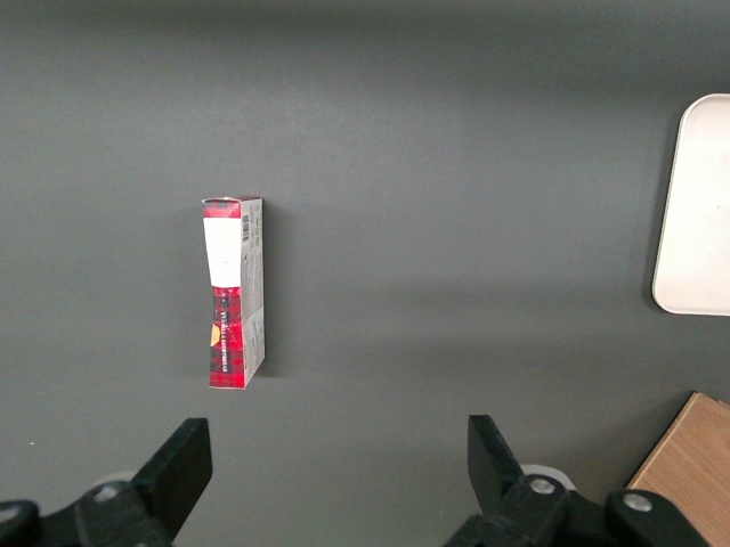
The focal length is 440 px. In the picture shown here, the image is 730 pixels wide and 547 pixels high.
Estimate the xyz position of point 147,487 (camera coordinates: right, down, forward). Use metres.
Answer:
(-0.052, 0.049, 0.104)

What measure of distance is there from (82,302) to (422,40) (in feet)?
1.71

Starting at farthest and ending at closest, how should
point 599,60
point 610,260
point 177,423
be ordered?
point 177,423, point 610,260, point 599,60

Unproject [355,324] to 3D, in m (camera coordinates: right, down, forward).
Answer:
(-0.016, 0.057, 0.564)

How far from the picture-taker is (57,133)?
1.694 feet

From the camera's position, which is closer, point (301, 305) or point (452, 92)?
point (452, 92)

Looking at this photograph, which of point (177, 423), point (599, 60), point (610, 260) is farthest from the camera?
point (177, 423)

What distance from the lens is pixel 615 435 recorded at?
0.60m

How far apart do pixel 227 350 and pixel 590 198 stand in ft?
1.49

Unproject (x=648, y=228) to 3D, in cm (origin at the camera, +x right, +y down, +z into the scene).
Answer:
(34.4, -6.3, 54.0)

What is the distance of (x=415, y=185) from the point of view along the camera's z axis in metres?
0.53

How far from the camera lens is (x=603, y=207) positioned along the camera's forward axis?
0.53 meters

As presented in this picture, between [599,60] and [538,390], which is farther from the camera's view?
[538,390]

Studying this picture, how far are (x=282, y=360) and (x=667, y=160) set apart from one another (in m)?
0.53

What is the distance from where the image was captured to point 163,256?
54.5 cm

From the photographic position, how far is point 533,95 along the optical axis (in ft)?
1.66

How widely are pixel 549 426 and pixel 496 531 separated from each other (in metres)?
0.58

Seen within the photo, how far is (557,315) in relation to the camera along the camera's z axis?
0.56 meters

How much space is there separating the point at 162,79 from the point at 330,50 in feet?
0.64

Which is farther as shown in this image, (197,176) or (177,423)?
(177,423)

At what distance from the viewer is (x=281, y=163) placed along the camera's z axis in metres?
0.52

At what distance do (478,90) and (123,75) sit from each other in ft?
1.34

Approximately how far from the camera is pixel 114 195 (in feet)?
1.74
